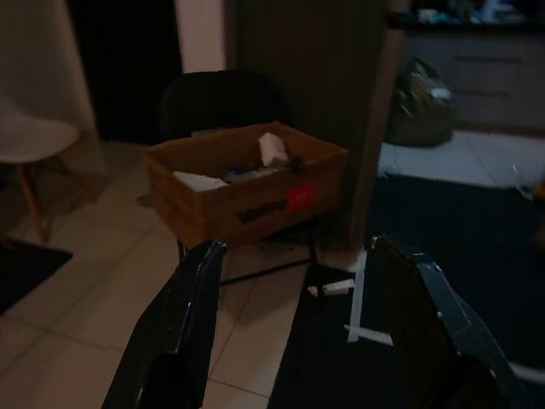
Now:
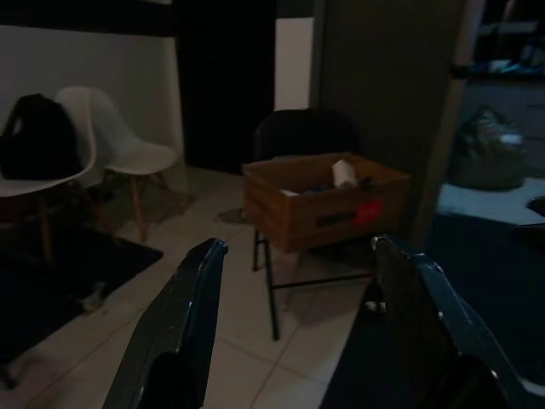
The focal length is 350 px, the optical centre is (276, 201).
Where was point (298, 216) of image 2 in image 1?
[215, 213]
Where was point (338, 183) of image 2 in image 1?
[266, 161]
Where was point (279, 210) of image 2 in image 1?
[191, 207]
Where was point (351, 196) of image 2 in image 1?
[279, 182]
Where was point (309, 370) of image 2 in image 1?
[249, 380]
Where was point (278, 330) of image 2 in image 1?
hidden
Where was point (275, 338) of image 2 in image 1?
hidden
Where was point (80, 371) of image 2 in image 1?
out of view
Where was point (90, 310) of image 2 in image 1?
out of view
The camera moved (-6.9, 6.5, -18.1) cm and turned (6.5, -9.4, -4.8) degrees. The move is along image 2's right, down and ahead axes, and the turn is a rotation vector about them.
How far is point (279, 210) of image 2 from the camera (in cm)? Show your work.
Match in image 1: (191, 207)
Lens distortion: small
Without the rotation = (191, 207) rotated by (-6.5, 9.4, 4.8) degrees = (248, 242)
Parallax in y = 242 - 210 = 32 px
Pixels from centre = 242 - 201 = 41 px
Depth = (focal length * move down - pixels from centre * move ahead) / parallax = (350 * 6.5 - 41 * (-18.1)) / 32 = (2275 - (-742.1)) / 32 = 3017.1 / 32 = 94.3 cm
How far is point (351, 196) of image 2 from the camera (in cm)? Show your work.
Match in image 1: (279, 182)
Lens distortion: small
Without the rotation = (279, 182) rotated by (-6.5, 9.4, 4.8) degrees = (337, 225)
Parallax in y = 225 - 196 = 29 px
Pixels from centre = 225 - 201 = 24 px
Depth = (focal length * move down - pixels from centre * move ahead) / parallax = (350 * 6.5 - 24 * (-18.1)) / 29 = (2275 - (-434.4)) / 29 = 2709.4 / 29 = 93.4 cm
